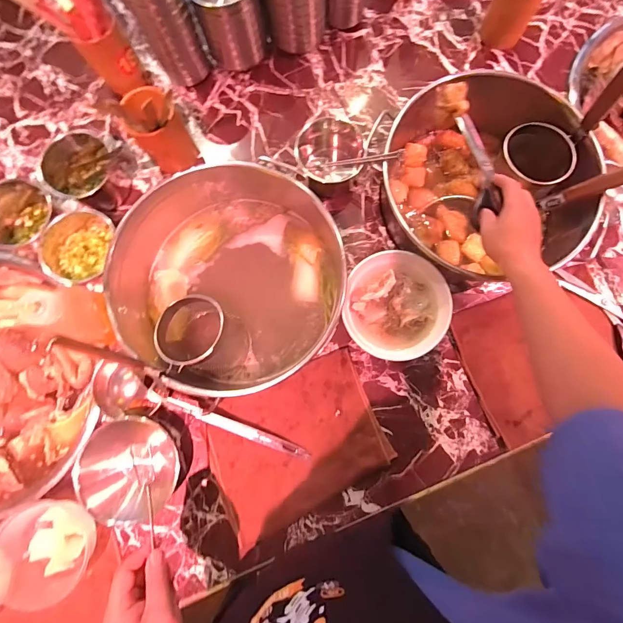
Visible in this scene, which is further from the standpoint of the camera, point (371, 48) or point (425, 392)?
point (371, 48)

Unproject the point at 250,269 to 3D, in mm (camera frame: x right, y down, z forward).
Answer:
(-107, -77, 669)

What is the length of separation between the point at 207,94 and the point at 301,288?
430mm

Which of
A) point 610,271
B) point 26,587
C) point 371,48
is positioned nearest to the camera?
point 26,587

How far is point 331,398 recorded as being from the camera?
2.028ft

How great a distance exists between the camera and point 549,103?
22.85 inches

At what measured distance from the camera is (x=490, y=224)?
493 millimetres

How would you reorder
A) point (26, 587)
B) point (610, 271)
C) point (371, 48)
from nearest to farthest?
1. point (26, 587)
2. point (610, 271)
3. point (371, 48)

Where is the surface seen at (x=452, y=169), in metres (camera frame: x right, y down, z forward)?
(0.284, -0.282, 0.696)

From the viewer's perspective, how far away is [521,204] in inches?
18.65

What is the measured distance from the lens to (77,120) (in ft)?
2.342

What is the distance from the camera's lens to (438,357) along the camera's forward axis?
24.64 inches

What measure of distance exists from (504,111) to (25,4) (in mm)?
780

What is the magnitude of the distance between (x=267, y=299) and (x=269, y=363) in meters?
0.115

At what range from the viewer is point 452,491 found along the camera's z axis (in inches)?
54.25

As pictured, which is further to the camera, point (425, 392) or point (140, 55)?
point (140, 55)

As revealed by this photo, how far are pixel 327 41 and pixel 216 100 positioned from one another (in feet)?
0.830

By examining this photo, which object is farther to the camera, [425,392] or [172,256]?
[172,256]

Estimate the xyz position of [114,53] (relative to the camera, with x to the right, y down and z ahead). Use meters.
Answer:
(-0.333, -0.442, 0.627)

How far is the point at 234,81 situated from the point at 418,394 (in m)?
0.689

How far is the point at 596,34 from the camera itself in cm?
68.7

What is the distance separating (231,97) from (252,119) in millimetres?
61

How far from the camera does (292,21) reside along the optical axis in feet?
2.148
